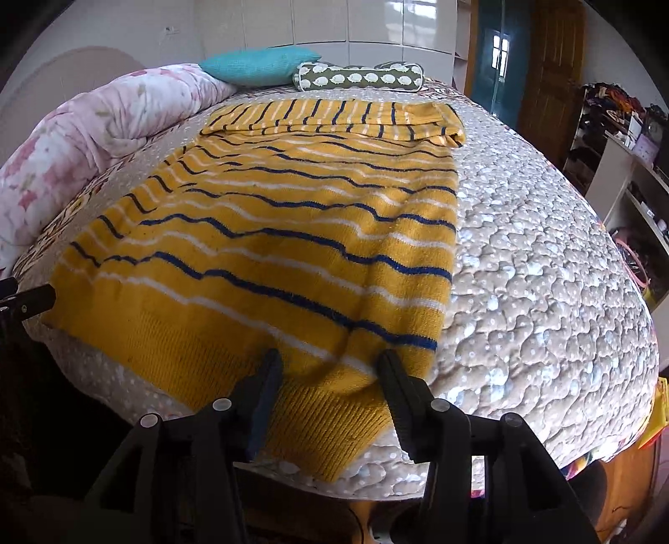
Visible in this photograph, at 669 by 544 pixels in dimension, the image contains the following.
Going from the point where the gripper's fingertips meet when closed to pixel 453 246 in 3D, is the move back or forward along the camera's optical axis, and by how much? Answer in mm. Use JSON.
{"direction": "forward", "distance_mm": 23}

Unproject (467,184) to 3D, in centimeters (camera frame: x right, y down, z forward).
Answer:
(14.4, -10.8, 22.6)

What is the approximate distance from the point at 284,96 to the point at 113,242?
2.057 ft

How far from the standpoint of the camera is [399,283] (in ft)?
0.455

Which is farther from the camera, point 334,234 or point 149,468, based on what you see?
point 334,234

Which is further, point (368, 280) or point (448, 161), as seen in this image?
point (448, 161)

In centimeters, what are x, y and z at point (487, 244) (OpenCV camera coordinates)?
(12.2, -3.4, 17.1)

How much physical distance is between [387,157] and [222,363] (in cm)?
24.2

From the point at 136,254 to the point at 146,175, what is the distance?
253 mm

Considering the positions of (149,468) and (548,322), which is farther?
(548,322)

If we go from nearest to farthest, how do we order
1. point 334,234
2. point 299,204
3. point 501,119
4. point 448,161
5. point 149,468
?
1. point 149,468
2. point 334,234
3. point 299,204
4. point 448,161
5. point 501,119

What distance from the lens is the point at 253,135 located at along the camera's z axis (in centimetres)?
32.2

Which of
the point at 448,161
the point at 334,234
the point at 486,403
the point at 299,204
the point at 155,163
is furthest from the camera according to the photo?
the point at 155,163

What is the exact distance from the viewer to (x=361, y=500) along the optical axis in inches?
4.33

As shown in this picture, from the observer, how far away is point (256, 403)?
7.7cm

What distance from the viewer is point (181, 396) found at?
114mm

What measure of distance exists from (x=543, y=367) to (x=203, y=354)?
197 millimetres

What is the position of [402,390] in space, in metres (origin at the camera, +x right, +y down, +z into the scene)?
(0.026, 0.037, 0.085)

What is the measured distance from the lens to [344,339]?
0.125m

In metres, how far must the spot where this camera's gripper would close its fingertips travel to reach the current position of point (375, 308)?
0.034

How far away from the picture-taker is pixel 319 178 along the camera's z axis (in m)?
0.203

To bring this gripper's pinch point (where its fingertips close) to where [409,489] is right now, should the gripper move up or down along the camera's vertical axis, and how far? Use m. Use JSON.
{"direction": "down", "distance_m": 0.077}

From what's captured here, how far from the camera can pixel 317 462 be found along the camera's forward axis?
0.098 metres

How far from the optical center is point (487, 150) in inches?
11.72

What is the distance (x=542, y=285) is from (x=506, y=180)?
0.561 ft

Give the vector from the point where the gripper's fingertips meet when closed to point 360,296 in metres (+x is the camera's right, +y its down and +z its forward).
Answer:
(0.015, -0.032, 0.007)

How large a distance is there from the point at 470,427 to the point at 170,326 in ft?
0.502
